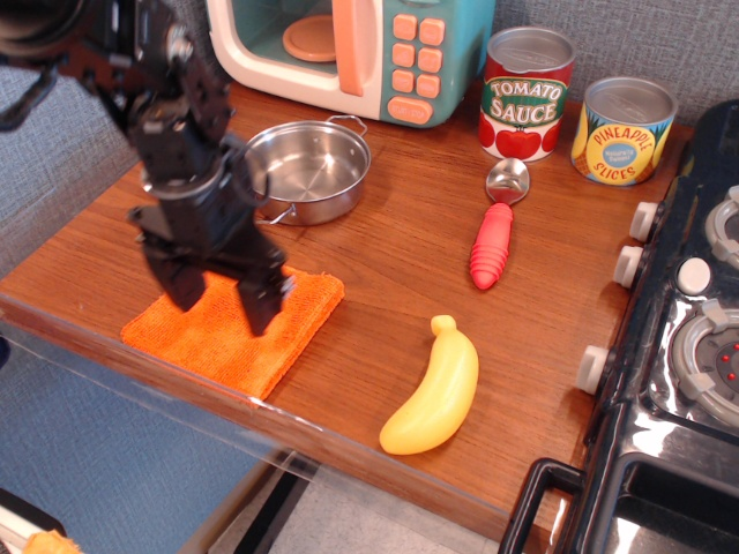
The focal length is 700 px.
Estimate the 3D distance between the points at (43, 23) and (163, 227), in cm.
17.8
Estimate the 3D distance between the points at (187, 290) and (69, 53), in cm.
20.1
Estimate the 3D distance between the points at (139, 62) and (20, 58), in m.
0.042
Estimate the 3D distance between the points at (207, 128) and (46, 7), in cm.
11.3
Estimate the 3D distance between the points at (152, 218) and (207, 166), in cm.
6.6
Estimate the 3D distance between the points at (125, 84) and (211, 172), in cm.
6.9
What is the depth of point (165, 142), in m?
0.322
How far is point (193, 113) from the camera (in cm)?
30.8
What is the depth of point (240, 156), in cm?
36.7
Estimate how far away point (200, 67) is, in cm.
31.0
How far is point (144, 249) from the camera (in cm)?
39.9
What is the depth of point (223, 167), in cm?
35.6
